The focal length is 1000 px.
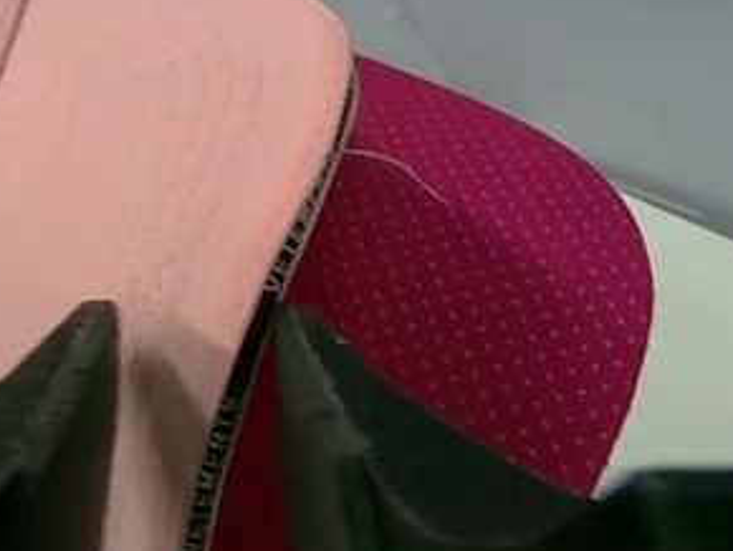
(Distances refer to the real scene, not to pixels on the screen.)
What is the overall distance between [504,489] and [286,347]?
0.144ft

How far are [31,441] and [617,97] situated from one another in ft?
1.899

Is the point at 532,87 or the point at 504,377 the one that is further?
the point at 532,87

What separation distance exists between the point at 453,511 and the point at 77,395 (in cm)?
4.5

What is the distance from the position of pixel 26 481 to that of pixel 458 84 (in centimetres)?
75.3

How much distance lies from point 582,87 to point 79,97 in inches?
20.65

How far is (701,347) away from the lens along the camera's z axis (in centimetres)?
59.8

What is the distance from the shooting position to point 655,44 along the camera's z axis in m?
0.543

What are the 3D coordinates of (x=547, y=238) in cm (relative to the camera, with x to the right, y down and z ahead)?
(3.5, -0.8, 20.8)

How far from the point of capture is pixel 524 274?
0.670ft

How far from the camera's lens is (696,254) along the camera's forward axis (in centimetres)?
64.1

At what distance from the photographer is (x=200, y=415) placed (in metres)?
0.147

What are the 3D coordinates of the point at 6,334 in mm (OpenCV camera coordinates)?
(-59, 10, 158)

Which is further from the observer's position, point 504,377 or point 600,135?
point 600,135

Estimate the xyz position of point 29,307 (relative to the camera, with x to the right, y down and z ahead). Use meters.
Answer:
(-0.055, 0.005, 0.157)

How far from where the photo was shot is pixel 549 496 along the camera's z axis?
3.14 inches

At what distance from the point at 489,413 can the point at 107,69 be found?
0.311 ft

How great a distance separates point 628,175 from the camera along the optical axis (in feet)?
2.305

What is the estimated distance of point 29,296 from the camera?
0.516 feet

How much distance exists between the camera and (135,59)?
0.537ft
